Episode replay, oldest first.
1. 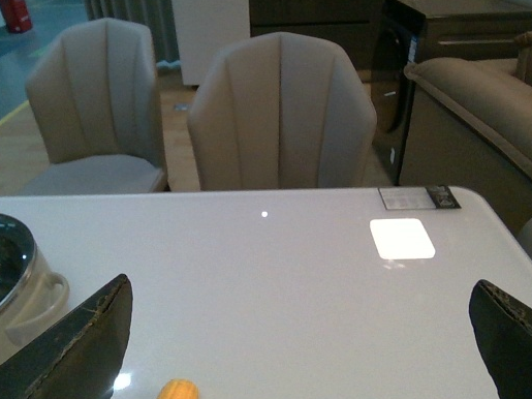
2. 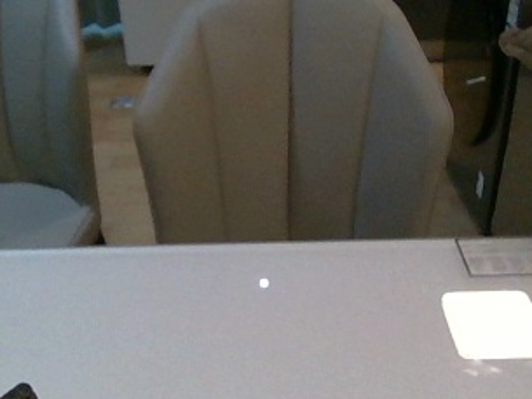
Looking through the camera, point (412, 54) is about 102.0 cm away.
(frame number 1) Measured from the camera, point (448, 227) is 71.4 cm away.
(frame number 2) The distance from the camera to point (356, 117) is 106.9 cm.
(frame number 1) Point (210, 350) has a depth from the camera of 50.3 cm.
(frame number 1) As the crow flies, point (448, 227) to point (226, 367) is 45.7 cm.
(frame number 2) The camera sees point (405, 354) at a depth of 64.4 cm.
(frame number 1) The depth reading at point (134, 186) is 141.6 cm.
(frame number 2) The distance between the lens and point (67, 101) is 137.1 cm.
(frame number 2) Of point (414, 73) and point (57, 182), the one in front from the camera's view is point (414, 73).
